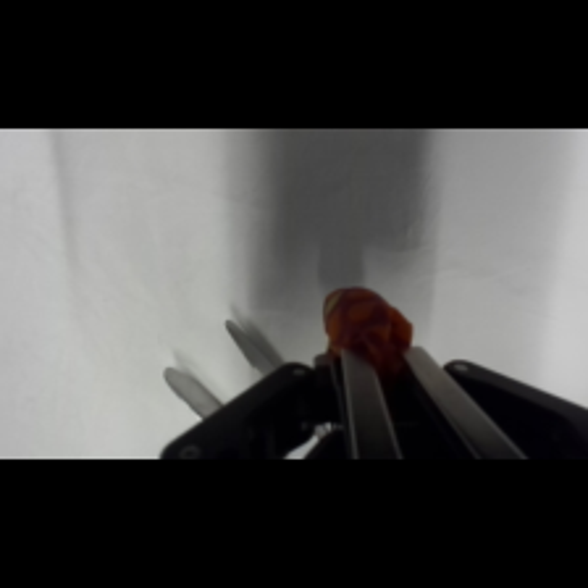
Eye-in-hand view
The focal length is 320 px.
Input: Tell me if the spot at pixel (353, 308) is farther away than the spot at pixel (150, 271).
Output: no
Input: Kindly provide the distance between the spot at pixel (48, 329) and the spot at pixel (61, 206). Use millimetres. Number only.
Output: 95
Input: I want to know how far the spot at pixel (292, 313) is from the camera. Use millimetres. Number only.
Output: 244
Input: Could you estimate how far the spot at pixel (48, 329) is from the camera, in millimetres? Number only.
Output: 245
